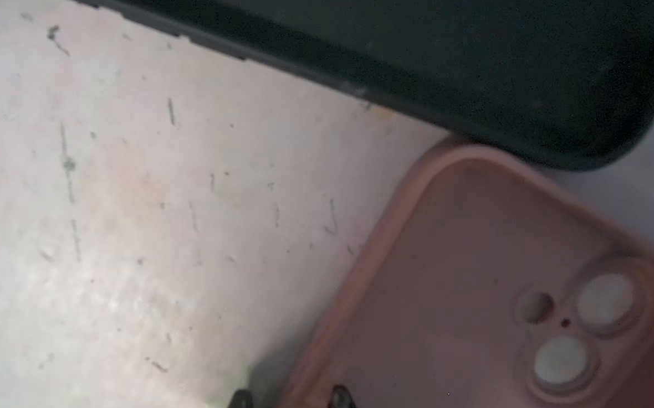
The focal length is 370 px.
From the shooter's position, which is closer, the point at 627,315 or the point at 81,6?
the point at 81,6

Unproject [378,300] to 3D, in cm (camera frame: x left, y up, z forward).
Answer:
(-1.2, -2.2, 9.3)

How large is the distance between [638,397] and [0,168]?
0.16 meters

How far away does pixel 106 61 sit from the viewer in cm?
7.6

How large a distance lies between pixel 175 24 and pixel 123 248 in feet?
0.16

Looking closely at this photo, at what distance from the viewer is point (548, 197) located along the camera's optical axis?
0.294 ft

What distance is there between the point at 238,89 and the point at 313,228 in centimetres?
3.5

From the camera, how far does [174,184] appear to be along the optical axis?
0.274 feet

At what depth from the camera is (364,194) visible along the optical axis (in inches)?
3.50

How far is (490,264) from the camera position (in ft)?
0.31

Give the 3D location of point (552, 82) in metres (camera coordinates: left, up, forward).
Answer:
(-0.046, 0.024, 0.084)

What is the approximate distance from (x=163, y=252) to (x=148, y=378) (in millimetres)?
33

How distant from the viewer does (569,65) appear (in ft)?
0.27

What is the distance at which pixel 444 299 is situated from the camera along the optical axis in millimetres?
94

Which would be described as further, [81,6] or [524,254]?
[524,254]

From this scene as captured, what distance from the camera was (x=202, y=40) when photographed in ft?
0.25

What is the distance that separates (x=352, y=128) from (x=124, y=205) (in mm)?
56

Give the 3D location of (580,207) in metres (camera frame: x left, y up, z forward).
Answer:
(-0.055, -0.001, 0.089)

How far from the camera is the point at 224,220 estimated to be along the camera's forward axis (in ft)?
0.28

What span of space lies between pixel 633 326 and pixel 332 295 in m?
0.07
